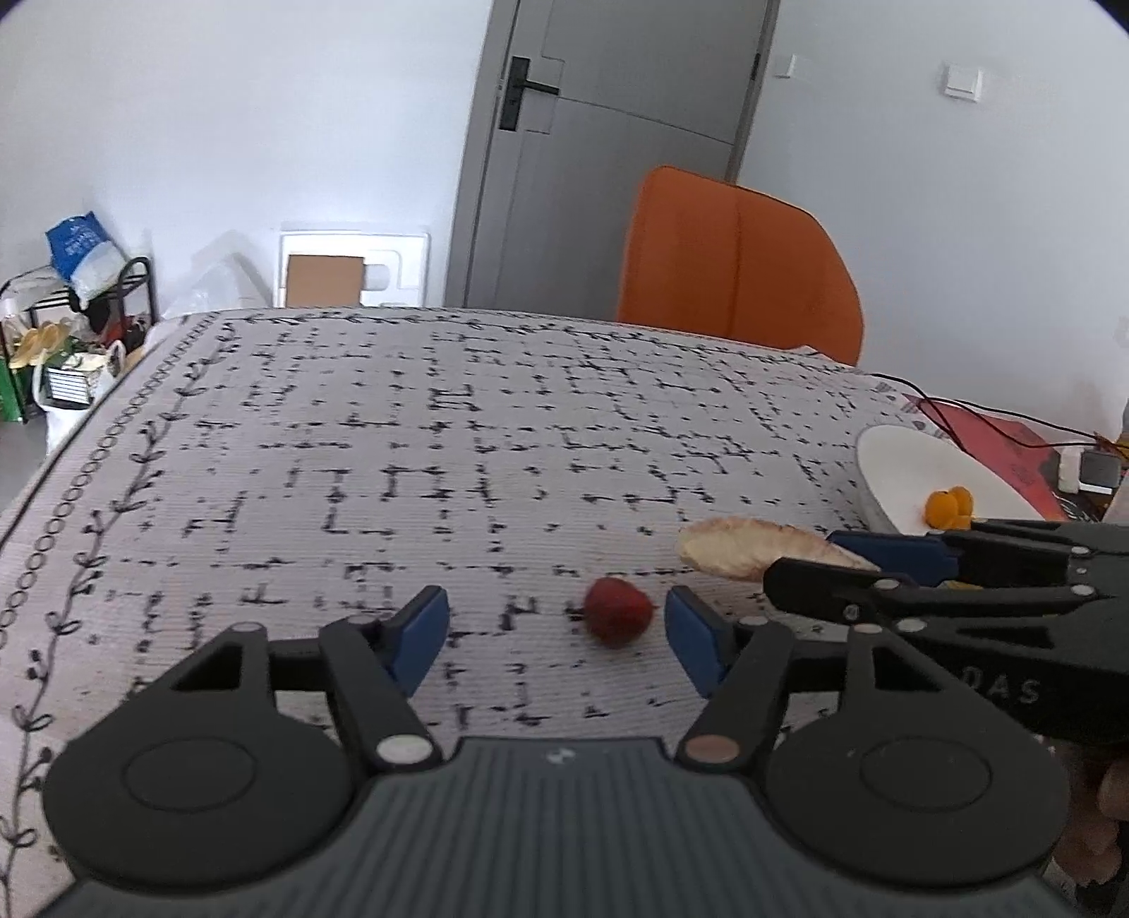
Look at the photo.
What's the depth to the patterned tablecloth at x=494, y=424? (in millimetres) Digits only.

280

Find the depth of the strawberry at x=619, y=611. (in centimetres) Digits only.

17.2

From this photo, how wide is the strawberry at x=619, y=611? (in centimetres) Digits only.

2.5

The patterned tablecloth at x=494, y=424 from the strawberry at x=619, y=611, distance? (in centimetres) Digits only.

14.0

